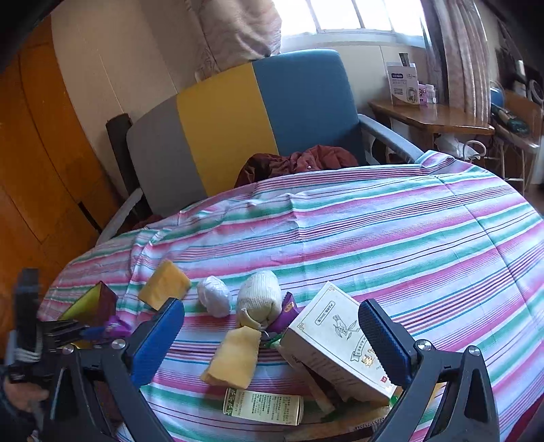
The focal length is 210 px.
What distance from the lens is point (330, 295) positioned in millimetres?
151

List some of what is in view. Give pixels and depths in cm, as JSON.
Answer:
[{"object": "box", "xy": [335, 343], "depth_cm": 12.5}]

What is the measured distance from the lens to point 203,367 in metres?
0.210

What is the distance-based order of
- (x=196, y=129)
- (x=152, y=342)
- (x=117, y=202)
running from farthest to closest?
(x=117, y=202) → (x=196, y=129) → (x=152, y=342)

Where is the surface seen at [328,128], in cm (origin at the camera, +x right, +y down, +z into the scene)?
(23.6, -45.0, 75.3)

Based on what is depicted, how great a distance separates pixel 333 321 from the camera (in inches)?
5.35

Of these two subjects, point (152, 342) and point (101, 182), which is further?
point (101, 182)

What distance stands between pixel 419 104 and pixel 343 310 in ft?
3.628

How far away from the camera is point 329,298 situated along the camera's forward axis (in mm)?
149

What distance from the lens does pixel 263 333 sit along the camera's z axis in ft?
0.639

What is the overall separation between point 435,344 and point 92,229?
5.274ft

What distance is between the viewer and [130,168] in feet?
3.173

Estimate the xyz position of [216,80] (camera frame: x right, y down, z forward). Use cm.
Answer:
(-23.2, -67.4, 68.3)

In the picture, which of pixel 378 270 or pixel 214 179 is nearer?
pixel 378 270

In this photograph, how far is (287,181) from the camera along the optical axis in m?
0.424

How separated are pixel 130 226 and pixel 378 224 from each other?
1.194 meters

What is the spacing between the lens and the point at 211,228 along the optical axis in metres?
0.395

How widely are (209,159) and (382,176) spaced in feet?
2.389
